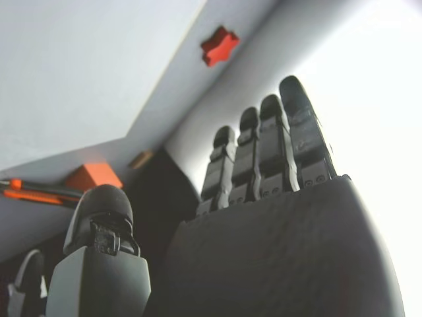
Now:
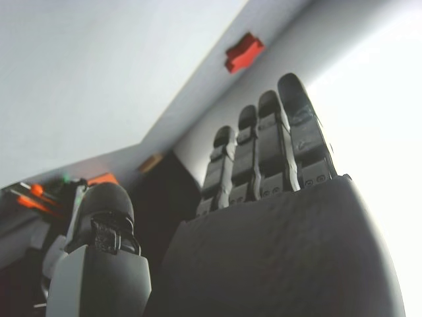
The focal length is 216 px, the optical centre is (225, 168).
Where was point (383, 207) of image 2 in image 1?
[368, 195]
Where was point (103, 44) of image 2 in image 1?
[65, 34]
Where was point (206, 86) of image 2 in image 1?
[187, 81]
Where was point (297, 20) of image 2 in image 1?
[273, 14]
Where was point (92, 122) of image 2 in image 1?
[69, 113]
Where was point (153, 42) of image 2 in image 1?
[117, 33]
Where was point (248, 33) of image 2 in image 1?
[221, 26]
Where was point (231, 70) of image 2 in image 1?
[208, 64]
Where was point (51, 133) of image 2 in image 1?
[28, 122]
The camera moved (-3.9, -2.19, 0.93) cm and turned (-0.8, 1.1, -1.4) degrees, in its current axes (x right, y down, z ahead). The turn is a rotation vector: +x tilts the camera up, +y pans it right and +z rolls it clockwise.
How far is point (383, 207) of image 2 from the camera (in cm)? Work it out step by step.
Same point in image 1: (368, 195)
Lens distortion: small
Corrected for the turn = (368, 195) rotated by (0.8, -1.1, 1.4) degrees = (361, 195)
Parallax in x = 361 - 383 = -22 px
Pixels from centre = 361 - 225 = 136 px
Depth = (focal length * move right - pixels from centre * move ahead) / parallax = (216 * (-3.9) - 136 * 0.93) / (-22) = (-842.4 - 126.48) / (-22) = -968.88 / (-22) = 44.0 cm
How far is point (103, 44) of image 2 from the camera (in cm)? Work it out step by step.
Same point in image 1: (65, 34)
Lens distortion: small
Corrected for the turn = (65, 34) rotated by (0.8, -1.1, 1.4) degrees = (60, 24)
Parallax in x = 60 - 103 = -43 px
Pixels from centre = 60 - 225 = -165 px
Depth = (focal length * move right - pixels from centre * move ahead) / parallax = (216 * (-3.9) - (-165) * 0.93) / (-43) = (-842.4 - (-153.45)) / (-43) = -688.95 / (-43) = 16.0 cm
